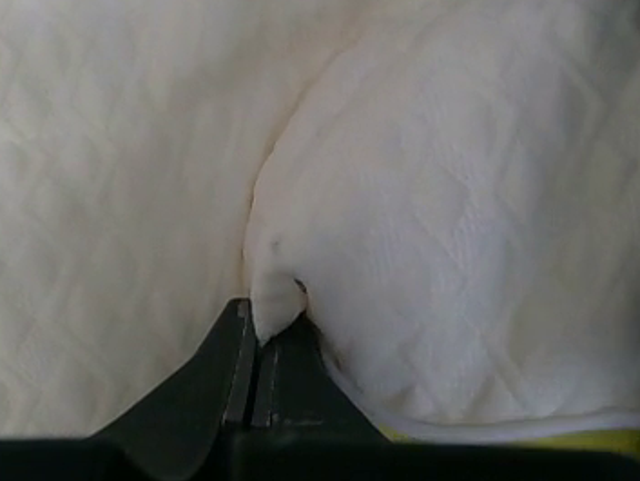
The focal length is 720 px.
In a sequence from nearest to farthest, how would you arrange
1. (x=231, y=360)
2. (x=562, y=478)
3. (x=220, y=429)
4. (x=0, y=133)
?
(x=562, y=478)
(x=220, y=429)
(x=231, y=360)
(x=0, y=133)

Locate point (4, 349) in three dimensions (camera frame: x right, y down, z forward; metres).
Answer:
(-0.077, 0.027, 0.171)

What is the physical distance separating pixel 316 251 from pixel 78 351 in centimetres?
7.8

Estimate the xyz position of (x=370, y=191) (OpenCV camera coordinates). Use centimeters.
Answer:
(0.9, -0.9, 13.1)

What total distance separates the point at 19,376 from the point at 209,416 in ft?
0.347

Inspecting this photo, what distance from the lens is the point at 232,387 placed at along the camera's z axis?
3.80 inches

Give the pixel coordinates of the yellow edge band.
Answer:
(564, 438)

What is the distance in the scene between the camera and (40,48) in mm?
176

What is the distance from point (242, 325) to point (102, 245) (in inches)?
2.55

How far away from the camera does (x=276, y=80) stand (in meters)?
0.171

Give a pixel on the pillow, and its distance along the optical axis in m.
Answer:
[75, 71], 0.177 m

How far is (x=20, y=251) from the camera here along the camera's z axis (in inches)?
6.82

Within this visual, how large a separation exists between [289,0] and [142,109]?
0.045m

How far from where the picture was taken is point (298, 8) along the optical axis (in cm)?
17.4

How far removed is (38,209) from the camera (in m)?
0.175

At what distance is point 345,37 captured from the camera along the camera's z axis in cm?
17.2

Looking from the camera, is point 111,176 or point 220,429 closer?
point 220,429

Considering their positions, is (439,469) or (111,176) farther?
(111,176)

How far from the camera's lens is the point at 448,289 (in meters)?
0.128
